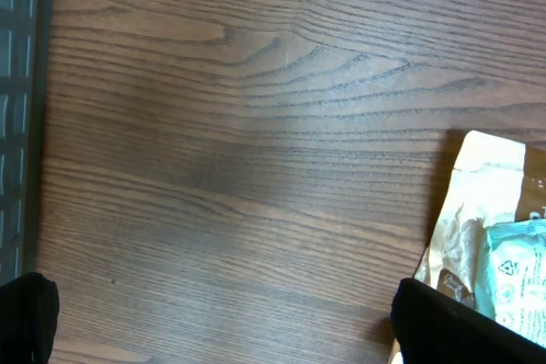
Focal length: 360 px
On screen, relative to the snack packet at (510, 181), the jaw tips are lower.
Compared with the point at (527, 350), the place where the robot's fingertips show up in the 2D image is higher.
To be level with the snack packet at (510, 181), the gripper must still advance 14 cm.
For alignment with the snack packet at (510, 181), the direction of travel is right.
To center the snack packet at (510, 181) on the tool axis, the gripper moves 20 cm to the right and 4 cm down.
